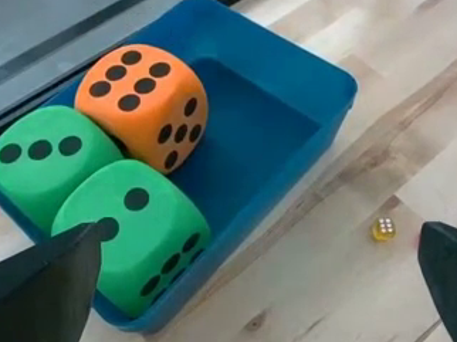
In the picture, would the blue tray at column 281, row 92 be moved right or left to get to the orange-red die?
left

Would the orange-red die turn out narrow enough for fingers spreading to 15 cm? (yes/no)
yes

